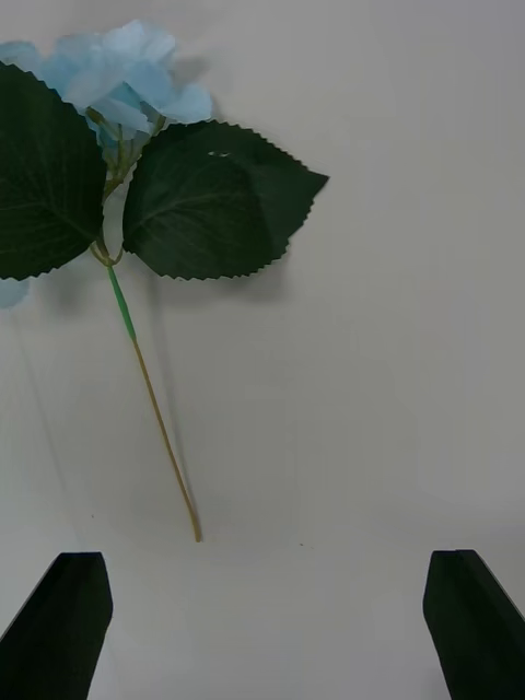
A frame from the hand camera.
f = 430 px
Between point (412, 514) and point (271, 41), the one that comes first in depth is point (271, 41).
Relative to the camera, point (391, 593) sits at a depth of 26.7 cm.
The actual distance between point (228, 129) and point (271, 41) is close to 4.6 cm.
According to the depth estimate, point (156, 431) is 29.4 cm from the camera.
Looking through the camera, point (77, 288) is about 28.5 cm away.
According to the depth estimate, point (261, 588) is 29.9 cm from the camera.
